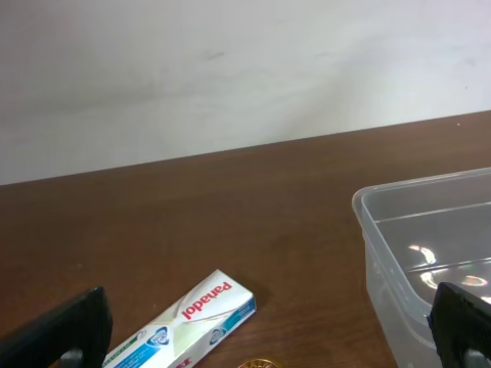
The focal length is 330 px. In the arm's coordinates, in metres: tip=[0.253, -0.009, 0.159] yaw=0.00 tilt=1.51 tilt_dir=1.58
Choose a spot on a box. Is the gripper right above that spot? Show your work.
Box: at (187, 330)
Spot straight below the gripper: below the picture
Error right in the picture ≈ -0.085 m
Error up in the picture ≈ 0.099 m
Picture right, in the arm's axes = (cos(yaw), sin(yaw)) = (cos(0.00), sin(0.00)) = (1.000, 0.000)
Picture up, in the arm's axes = (-sin(yaw), cos(yaw)) = (0.000, 1.000)
Move = error right · picture right + error up · picture up = -0.085 · (1.000, 0.000) + 0.099 · (0.000, 1.000) = (-0.085, 0.099) m
New position = tip + move = (0.253, -0.009) + (-0.085, 0.099) = (0.168, 0.090) m
Distance to move = √((-0.085)² + 0.099²) = 0.130 m
Lined up (within 0.02 m)? 0.130 ≥ 0.02, so no
